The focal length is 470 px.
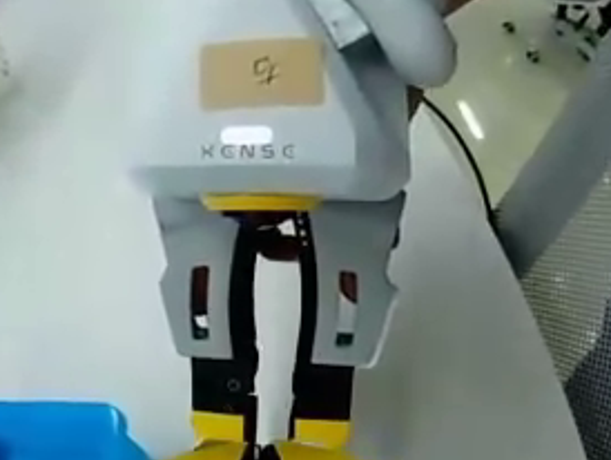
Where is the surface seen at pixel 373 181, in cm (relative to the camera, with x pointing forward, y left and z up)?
(9.8, -1.4, 1.0)

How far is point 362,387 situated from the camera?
237mm

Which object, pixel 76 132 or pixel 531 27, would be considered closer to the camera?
pixel 76 132

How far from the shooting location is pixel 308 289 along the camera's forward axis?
6.61 inches

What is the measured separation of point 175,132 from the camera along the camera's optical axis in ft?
0.294

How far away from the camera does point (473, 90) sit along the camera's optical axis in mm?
1755

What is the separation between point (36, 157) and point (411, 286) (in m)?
0.370

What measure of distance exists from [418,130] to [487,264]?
143 mm

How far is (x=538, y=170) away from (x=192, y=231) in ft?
0.728

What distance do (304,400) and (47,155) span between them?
37.7 cm

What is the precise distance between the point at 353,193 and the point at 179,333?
0.324 ft

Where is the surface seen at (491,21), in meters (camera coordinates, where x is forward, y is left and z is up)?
(2.202, -1.014, 1.097)

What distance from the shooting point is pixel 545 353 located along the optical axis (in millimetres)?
238

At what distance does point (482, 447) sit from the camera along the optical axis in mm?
207

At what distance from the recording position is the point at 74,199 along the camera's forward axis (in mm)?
358

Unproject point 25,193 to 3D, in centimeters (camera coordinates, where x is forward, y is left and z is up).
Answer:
(37.1, 25.1, 3.4)

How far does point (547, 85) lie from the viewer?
1.752 metres

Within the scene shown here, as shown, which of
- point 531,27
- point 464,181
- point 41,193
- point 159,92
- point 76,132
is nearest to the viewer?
point 159,92

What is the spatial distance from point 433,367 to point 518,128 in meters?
1.572

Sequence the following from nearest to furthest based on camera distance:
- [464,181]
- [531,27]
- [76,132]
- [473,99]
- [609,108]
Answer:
[609,108] → [464,181] → [76,132] → [473,99] → [531,27]

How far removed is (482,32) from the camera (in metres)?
2.118

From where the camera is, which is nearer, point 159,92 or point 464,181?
point 159,92
